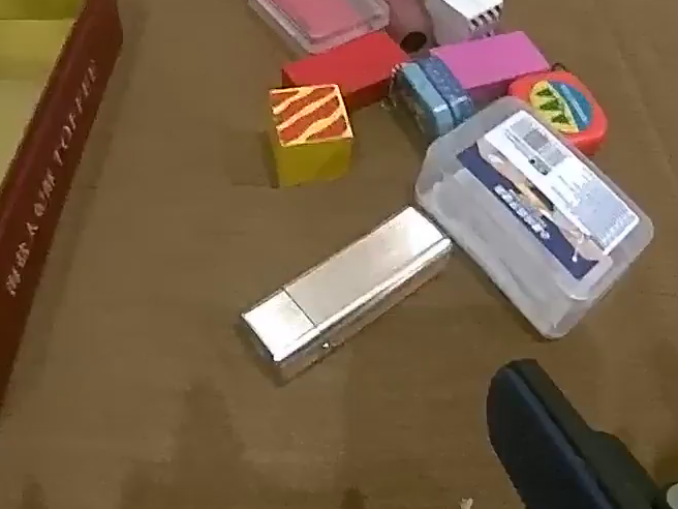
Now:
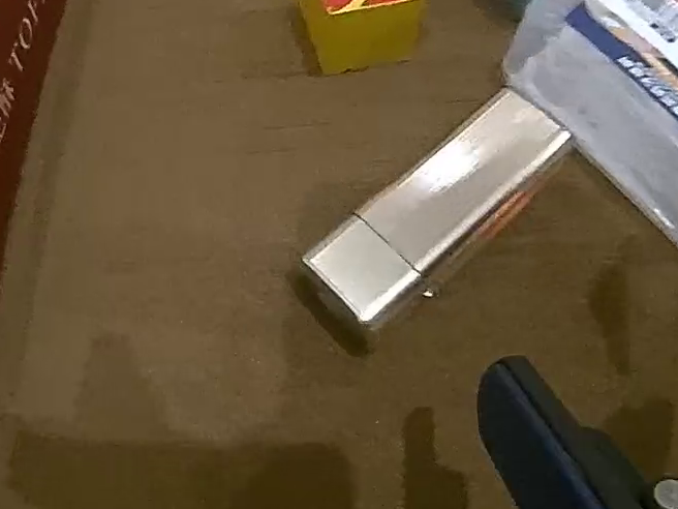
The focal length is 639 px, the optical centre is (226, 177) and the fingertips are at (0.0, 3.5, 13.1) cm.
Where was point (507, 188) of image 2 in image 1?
[398, 277]
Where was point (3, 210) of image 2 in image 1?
[38, 263]
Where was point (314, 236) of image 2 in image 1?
[254, 301]
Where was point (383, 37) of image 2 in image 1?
[327, 161]
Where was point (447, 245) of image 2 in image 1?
[344, 313]
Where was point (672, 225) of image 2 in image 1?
[537, 314]
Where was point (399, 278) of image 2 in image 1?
[304, 334]
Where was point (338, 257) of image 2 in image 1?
[265, 316]
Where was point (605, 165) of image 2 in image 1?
[487, 266]
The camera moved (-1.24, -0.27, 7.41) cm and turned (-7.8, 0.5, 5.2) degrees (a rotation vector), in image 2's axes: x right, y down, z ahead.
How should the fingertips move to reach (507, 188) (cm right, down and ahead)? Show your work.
Same point in image 1: (398, 277)
Lens distortion: too large to triangulate
Depth by eye ≈ 16.3 cm
Right of the camera ≈ 7.7 cm
Down from the camera ≈ 0.3 cm
From the fingertips = (right, down, depth) - fingertips = (7.7, 0.3, 16.3) - (0.0, 3.5, 13.1) = (7.7, -3.2, 3.2) cm
Would closing now pinch that exact spot? no
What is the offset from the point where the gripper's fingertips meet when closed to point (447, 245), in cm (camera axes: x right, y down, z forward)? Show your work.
Same point in image 1: (344, 313)
Lens distortion: small
Without the rotation = (344, 313) rotated by (7.8, -0.5, -5.2) degrees = (344, 213)
Shift in x = 344 - 447 = -103 px
Pixels from centre = 344 - 226 = 118 px
Depth = (focal length × move right - pixels from centre × move ahead) / shift = (639 × (-1.24) - 118 × 7.41) / (-103) = (-792.36 - 874.38) / (-103) = -1666.74 / (-103) = 16.2 cm
Right of the camera ≈ 5.9 cm
Down from the camera ≈ 1.8 cm
From the fingertips = (right, down, depth) - fingertips = (5.9, 1.8, 16.2) - (0.0, 3.5, 13.1) = (5.9, -1.7, 3.1) cm
Would closing now pinch that exact spot? no
